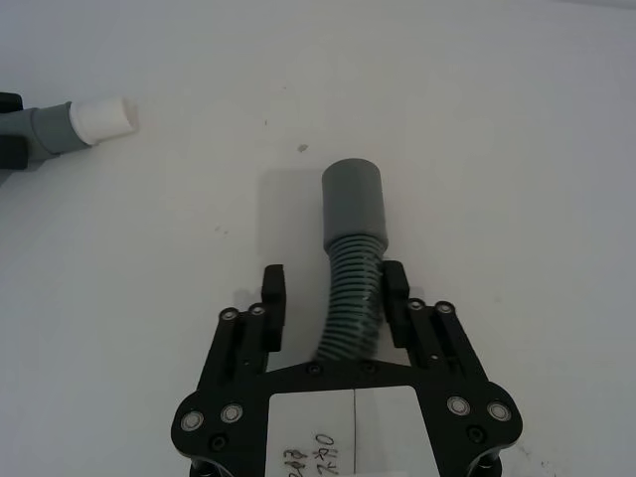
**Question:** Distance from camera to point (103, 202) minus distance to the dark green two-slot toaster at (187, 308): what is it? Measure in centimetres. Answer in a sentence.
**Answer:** I can't find the dark green two-slot toaster in this picture.

**Question:** Point (602, 187) — depth? Measure in centimetres. Tell me briefly.
**Answer:** 18.2cm or so.

**Question:** is point (518, 192) nearer to camera compared to point (504, 30)
Yes or no?
**Answer:** yes

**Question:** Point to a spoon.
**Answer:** I'd need a view that shows the spoon, and this one doesn't.

